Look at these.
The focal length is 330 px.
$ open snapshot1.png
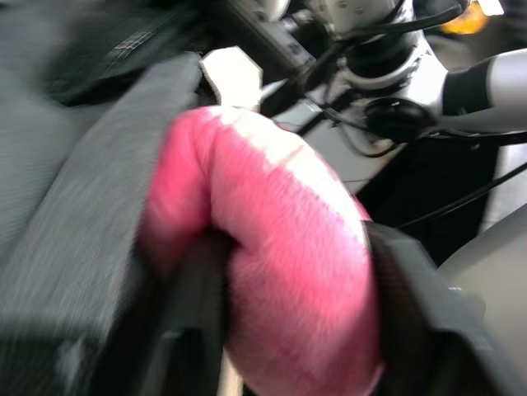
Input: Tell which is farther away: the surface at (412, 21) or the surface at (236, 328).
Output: The surface at (412, 21)
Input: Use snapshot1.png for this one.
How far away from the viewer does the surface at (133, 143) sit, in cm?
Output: 7.9 centimetres
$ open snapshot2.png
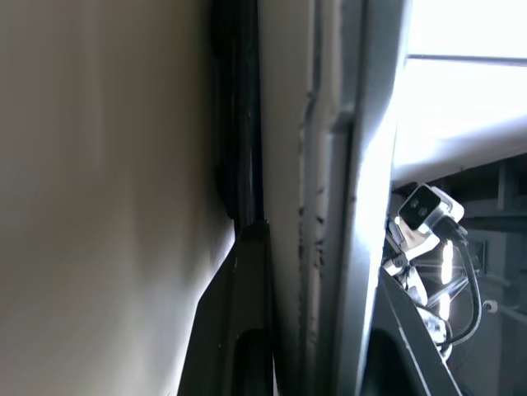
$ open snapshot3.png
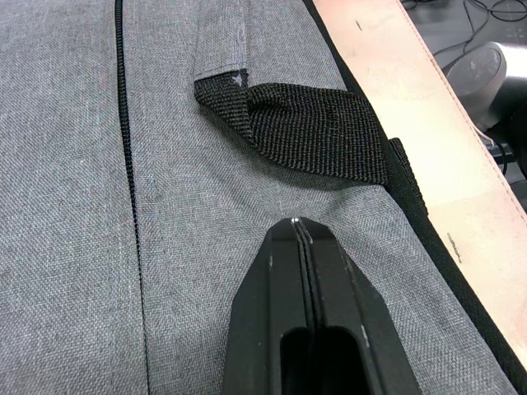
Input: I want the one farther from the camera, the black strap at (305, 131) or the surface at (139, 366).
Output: The black strap at (305, 131)
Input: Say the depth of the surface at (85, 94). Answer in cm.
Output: 11.0 centimetres
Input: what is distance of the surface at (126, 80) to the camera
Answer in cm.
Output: 11.4 centimetres
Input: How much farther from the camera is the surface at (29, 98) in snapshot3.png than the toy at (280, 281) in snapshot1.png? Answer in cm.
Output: 4.3 centimetres
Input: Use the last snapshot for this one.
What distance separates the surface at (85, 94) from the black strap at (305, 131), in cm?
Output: 7.7 centimetres
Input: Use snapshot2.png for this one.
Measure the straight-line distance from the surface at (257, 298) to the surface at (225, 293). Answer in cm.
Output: 0.7 centimetres
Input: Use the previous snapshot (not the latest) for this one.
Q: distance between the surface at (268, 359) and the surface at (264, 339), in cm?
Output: 0.4 centimetres
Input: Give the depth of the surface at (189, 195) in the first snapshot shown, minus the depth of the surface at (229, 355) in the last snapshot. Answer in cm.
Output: 2.0 centimetres
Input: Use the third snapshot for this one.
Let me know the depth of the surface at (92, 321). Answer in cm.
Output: 7.6 centimetres
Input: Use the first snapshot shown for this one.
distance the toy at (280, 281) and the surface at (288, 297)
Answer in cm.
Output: 0.4 centimetres
